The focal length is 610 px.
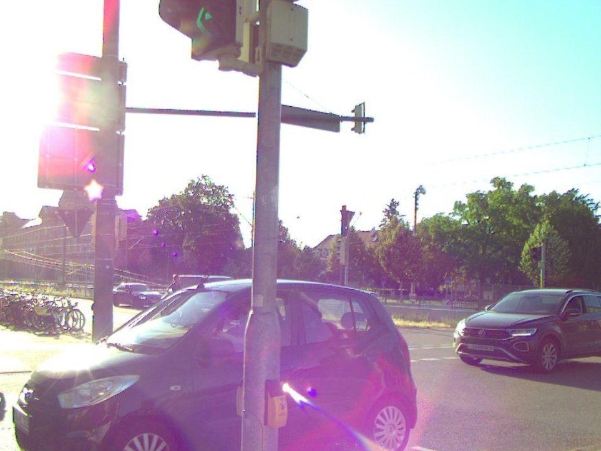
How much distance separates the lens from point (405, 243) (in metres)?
62.0

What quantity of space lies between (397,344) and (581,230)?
87839mm

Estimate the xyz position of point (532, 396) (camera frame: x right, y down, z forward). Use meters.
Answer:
(3.23, 2.35, 9.27)

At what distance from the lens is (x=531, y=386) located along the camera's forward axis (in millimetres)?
10150

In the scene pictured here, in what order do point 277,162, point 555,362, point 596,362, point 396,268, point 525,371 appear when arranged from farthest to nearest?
point 396,268 > point 596,362 > point 555,362 > point 525,371 > point 277,162

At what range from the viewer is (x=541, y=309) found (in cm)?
1318

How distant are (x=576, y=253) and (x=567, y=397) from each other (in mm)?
81020

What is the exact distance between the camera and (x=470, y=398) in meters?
8.70

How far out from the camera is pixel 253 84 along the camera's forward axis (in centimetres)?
265

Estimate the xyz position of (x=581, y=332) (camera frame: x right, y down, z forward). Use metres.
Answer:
(5.49, 2.09, 13.25)

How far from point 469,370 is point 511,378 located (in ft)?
2.80

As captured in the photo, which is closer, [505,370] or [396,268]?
[505,370]

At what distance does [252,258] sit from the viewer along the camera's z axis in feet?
8.64

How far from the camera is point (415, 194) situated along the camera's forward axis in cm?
6978

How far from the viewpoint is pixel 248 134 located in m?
2.62

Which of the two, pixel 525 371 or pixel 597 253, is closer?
pixel 525 371

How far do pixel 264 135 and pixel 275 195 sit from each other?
247 millimetres

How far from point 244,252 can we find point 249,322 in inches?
11.4

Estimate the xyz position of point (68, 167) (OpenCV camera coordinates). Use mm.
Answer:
(-5592, -1364, 14290)

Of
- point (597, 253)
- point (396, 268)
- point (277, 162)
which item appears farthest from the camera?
point (597, 253)

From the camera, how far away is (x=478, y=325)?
1302cm

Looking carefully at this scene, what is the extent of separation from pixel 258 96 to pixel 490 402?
7.02m

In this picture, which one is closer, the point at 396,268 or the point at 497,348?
the point at 497,348
